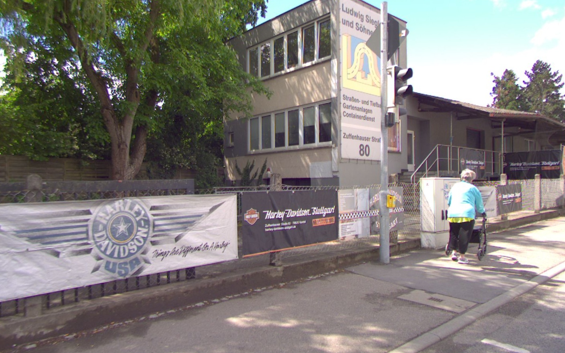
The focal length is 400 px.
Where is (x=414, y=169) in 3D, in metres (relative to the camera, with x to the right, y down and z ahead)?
(5.68, -0.29, 17.90)

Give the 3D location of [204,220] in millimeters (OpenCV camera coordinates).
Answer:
(-927, 506, 4686)

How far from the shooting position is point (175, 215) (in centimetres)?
441

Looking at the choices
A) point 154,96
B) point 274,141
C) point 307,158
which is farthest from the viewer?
point 274,141

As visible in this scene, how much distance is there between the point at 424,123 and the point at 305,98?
24.1 feet

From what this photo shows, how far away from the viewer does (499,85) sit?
80.0 meters

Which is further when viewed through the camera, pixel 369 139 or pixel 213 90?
pixel 369 139

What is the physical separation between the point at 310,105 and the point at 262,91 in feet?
9.85

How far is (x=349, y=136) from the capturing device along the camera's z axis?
1552 cm

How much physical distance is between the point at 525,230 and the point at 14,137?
14430 millimetres

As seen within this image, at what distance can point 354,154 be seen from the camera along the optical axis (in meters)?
15.7

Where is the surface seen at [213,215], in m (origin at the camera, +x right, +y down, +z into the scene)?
(-0.84, 0.46, 4.76)

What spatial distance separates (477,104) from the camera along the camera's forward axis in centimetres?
1673

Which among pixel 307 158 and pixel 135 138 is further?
pixel 307 158

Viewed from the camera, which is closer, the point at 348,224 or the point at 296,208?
the point at 296,208

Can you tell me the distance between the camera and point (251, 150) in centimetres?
1891

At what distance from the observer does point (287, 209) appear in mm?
5654

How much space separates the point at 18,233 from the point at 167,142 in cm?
1505

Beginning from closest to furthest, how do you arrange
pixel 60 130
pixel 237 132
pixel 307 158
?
pixel 60 130 < pixel 307 158 < pixel 237 132

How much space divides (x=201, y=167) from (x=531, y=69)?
7680 centimetres

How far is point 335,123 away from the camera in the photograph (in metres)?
15.2

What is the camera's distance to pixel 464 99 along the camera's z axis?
59.2ft

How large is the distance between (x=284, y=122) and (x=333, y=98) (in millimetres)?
2833
